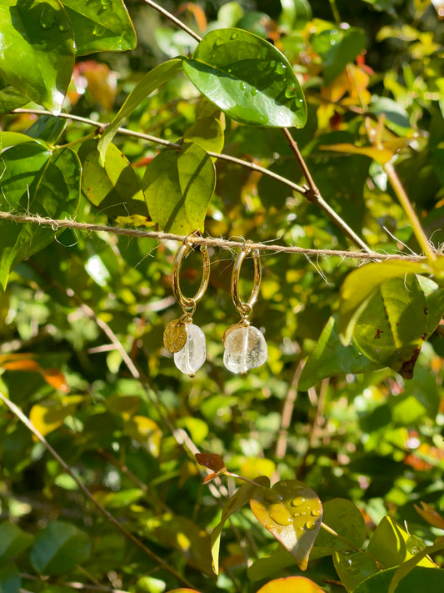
| the quartz stone at <192, 351> long side | 1.4 centimetres |
| estimated width of the quartz stone at <192, 351> | 0.9 centimetres |
| the thin branch at <173, 146> distance to camera | 27.1 centimetres |
| length of the gold hoop earring at <183, 326> | 3.9 centimetres |
| the gold metal hoop at <176, 277> longest dimension | 2.1 centimetres |
